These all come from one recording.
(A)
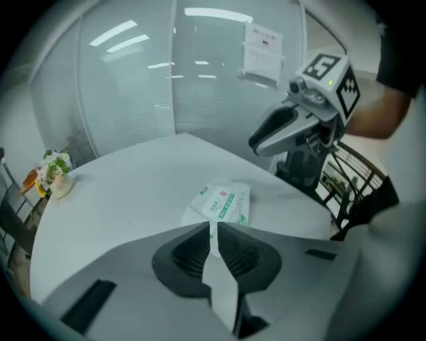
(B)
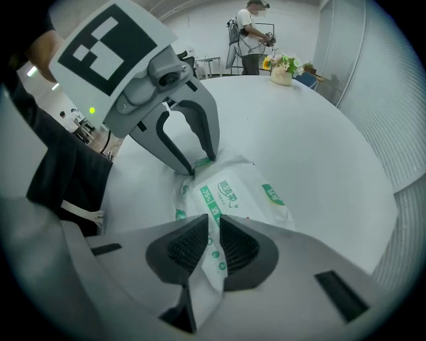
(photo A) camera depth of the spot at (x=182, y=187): 301 millimeters
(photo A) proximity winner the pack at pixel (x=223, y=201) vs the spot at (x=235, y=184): The pack at pixel (x=223, y=201)
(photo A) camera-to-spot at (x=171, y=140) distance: 632 millimeters
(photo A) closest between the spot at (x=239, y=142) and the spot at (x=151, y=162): The spot at (x=151, y=162)
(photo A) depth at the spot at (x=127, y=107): 625 millimeters
